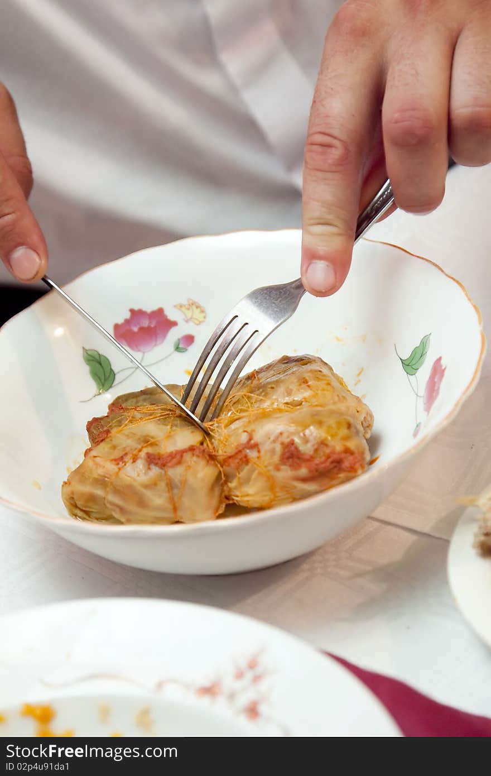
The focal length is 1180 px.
[request] How much deeper does the spot at [27, 13] sit in the image than the spot at [146, 641] in inches? Answer in a sentence.
[reply] How much farther the spot at [27, 13] is than the spot at [146, 641] from the camera: 10.0 inches.
[request] Distance from the fork tine at [217, 358] to the fork at [258, 325] in inches? Reply in plain English.
[reply] Straight-line distance, the fork at [258, 325] to the fork tine at [217, 358]: 0.9 inches.
[request] Estimate the camera's range to the fork at [258, 325]. (in inches) Tell me briefly.
[reply] The depth at the fork at [258, 325] is 18.8 inches.
[request] From the camera, how far is the fork tine at [217, 358] in inches? Answer in a sentence.
[reply] In camera coordinates, the fork tine at [217, 358] has a depth of 18.5 inches.
[request] Give an estimate of the distance between the spot at [27, 13] and the spot at [160, 230]. (in inches) Answer in a sentence.
[reply] Between the spot at [27, 13] and the spot at [160, 230], the distance is 5.6 inches.
